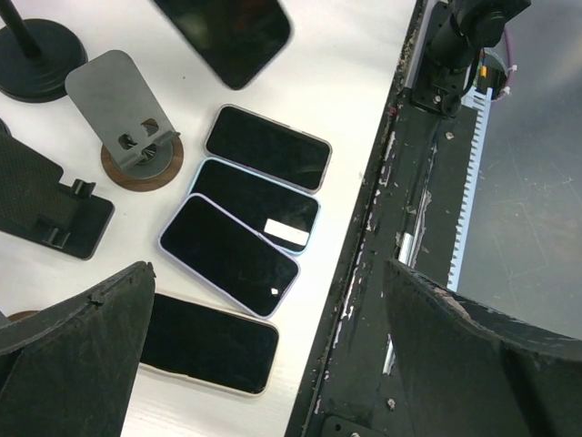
To slide the phone stand near (6, 186) toward the centre of the photo, which side of it should I push, right or left?
[1] right
[2] left
2
If you stood in front of the camera, facing it, which way, left or right, would you turn your head to look straight at the phone stand near (6, 186)?
[1] right
[2] left
1
